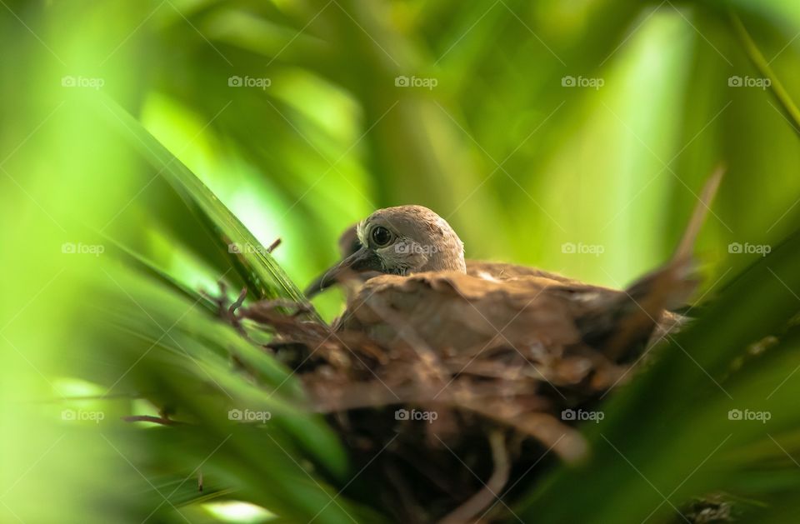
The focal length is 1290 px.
I'd like to know how much farther the spot at pixel (633, 259) is than the spot at pixel (797, 279) from where the camera is.
(1) 31.2 centimetres
(2) 52.6 centimetres
(3) 18.5 centimetres
(4) 10.9 centimetres
3
Is the dove in nest located at (490, 294) farther from the camera than the spot at pixel (616, 160)?
(1) Yes
(2) No
2
Camera distance of the spot at pixel (497, 193)?
(1) 12.0 centimetres
(2) 51.0 centimetres
(3) 24.7 centimetres
2
How far is the dove in nest located at (490, 294) to the spot at pixel (616, 160)?
(1) 8.6 centimetres
(2) 16.4 centimetres
2
How much is the distance from the spot at pixel (497, 193) to the spot at pixel (797, 279)?
(1) 11.9 centimetres
(2) 57.4 centimetres
(3) 34.0 centimetres
(4) 20.1 centimetres
4
